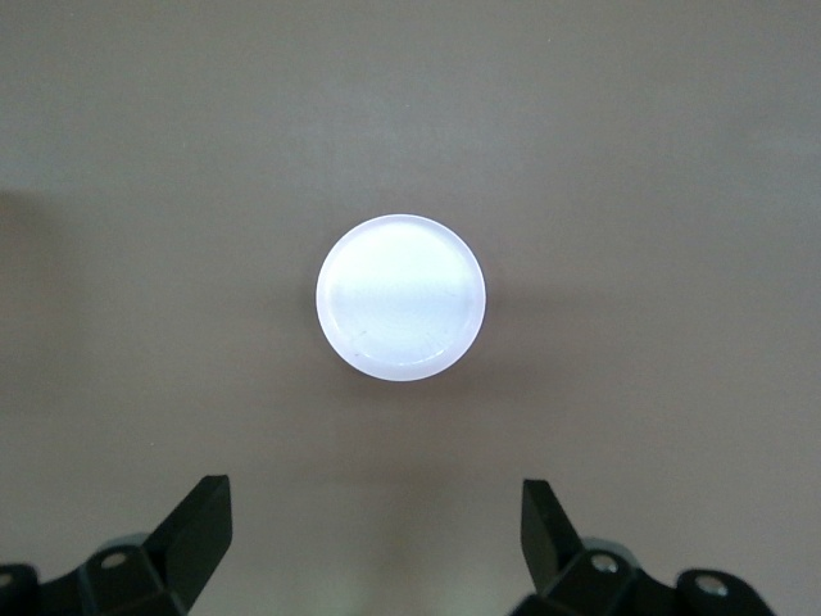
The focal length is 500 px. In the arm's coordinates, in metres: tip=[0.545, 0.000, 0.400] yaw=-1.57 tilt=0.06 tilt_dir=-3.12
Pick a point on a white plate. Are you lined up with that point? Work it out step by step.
White plate: at (400, 285)
Where the gripper would land: (400, 303)
Offset right in the picture ≈ 0.001 m
Offset up in the picture ≈ 0.020 m
Picture right, in the arm's axes = (cos(yaw), sin(yaw)) = (cos(-1.57), sin(-1.57)) = (0.001, -1.000)
Picture up, in the arm's axes = (-sin(yaw), cos(yaw)) = (1.000, 0.001)
Move = offset right · picture right + offset up · picture up = 0.001 · (0.001, -1.000) + 0.020 · (1.000, 0.001) = (0.020, -0.001) m
New position = tip + move = (0.545, 0.000) + (0.020, -0.001) = (0.565, -0.001) m
Distance to move = √(0.020² + (-0.001)²) = 0.02002 m
Lined up (within 0.02 m)? 0.02002 ≥ 0.02, so no
